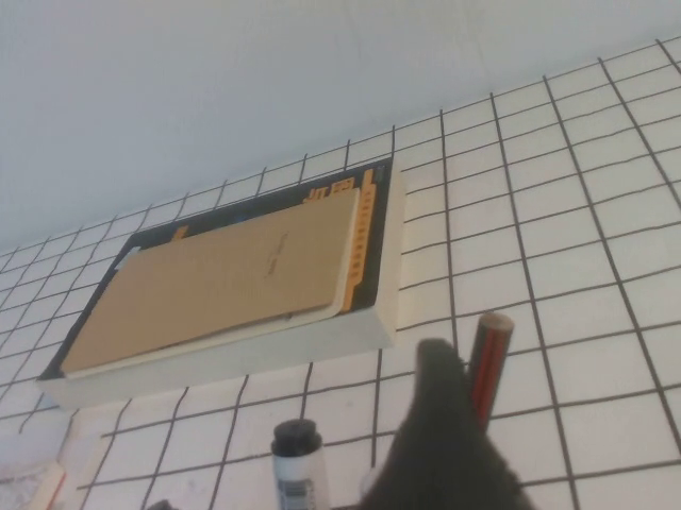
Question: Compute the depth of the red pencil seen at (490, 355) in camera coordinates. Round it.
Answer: It's 14 cm away.

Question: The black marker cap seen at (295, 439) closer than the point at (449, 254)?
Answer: yes

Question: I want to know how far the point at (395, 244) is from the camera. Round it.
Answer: Its depth is about 46 cm.

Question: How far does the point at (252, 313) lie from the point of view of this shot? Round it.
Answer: Depth: 41 cm.

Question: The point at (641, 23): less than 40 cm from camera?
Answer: no

